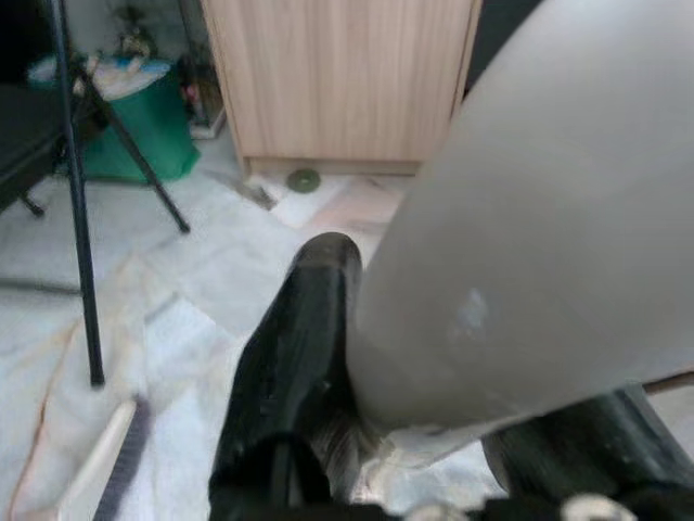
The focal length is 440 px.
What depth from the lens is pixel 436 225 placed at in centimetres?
6.7

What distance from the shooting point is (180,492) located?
0.700m

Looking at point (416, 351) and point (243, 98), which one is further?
point (243, 98)

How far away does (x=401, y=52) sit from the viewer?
91.5 centimetres

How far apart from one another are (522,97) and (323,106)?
1.028m

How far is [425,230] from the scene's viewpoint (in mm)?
69

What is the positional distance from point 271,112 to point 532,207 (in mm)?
1074

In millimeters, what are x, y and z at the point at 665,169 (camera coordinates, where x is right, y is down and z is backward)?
(39, -11, -54)

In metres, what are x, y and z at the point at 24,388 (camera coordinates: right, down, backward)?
(-0.599, 0.244, -0.818)

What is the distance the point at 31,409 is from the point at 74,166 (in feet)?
1.477

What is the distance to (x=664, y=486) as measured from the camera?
0.204 feet

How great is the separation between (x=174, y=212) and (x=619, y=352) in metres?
1.055

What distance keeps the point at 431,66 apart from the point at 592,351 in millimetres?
974

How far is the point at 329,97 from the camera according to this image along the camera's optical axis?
1.011m

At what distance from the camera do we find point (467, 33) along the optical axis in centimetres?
87.0

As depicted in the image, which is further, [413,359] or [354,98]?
[354,98]

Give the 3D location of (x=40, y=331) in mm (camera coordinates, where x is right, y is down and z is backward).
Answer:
(-624, 153, -896)

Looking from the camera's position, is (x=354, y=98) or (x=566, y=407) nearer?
(x=566, y=407)

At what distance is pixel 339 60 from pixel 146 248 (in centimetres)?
62.5

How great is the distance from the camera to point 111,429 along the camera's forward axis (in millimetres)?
753

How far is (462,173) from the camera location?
0.065 metres
